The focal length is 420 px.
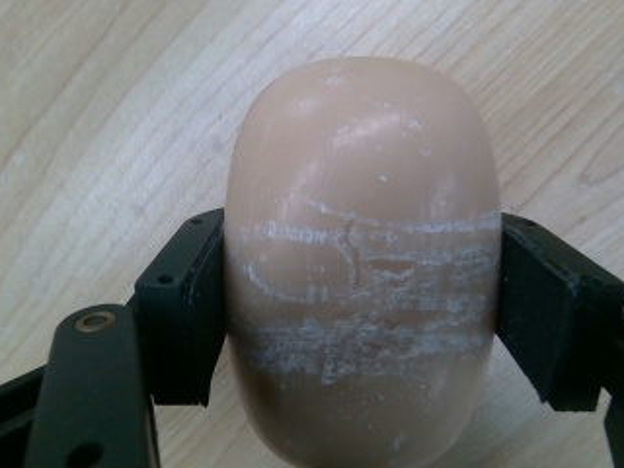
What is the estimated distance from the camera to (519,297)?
76 millimetres

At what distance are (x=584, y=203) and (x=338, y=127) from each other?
0.09 m

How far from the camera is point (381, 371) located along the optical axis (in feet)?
0.23

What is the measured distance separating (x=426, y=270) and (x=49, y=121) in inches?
4.48

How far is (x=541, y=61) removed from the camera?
116mm

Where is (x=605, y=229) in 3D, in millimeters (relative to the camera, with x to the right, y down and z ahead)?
(85, -1, 122)

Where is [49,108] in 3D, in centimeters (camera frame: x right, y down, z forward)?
(-7.5, -3.6, 12.0)

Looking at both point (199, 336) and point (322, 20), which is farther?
point (322, 20)

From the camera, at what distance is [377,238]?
0.07 metres

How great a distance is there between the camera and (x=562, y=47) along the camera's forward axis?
0.378 feet

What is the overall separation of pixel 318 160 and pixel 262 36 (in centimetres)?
7.0

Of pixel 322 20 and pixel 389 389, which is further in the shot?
pixel 322 20

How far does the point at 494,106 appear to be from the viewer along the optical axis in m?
0.12

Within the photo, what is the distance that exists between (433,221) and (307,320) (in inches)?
1.04

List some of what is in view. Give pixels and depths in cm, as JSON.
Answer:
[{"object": "soap", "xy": [361, 254], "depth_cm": 6.8}]

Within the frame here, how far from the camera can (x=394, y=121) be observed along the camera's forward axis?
0.07 m

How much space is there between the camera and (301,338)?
0.231 feet
